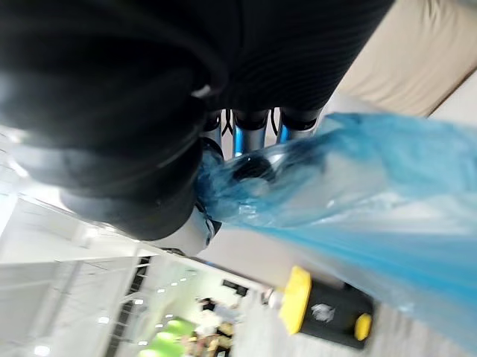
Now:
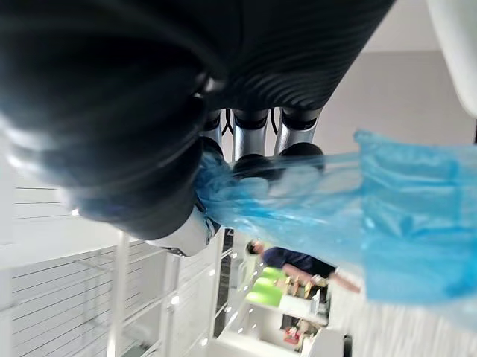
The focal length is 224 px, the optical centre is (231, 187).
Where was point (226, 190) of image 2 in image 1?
moved
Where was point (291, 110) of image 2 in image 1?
on the gripper
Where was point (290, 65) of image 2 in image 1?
on the gripper
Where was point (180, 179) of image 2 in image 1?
on the gripper
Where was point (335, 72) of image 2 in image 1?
on the gripper
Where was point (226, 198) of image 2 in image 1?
moved
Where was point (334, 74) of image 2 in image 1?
on the gripper
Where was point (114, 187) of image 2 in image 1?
on the gripper
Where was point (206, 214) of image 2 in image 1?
on the gripper
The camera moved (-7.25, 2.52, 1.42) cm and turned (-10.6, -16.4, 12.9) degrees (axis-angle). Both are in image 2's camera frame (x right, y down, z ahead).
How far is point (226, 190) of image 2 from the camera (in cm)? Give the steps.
Match in image 1: it moved, so can't triangulate
Depth ≈ 10.5 cm
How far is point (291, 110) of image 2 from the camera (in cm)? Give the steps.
Match in image 1: it moves with the camera, so can't triangulate
Depth ≈ 10.8 cm
